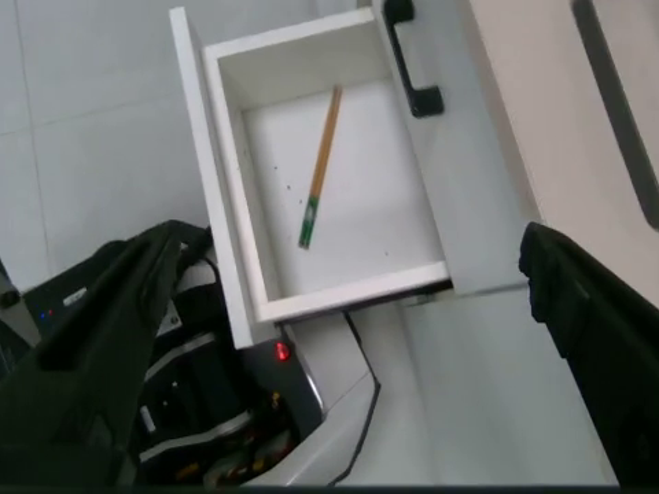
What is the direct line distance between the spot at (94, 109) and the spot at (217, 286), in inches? ~22.8 inches
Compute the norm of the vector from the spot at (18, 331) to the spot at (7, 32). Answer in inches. ~45.9 inches
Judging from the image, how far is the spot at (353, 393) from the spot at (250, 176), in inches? ~14.7 inches
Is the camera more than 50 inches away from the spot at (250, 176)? no
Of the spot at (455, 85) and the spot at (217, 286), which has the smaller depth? the spot at (455, 85)
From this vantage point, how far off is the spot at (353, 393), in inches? ~27.7 inches
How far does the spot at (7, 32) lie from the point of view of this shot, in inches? ~43.0 inches
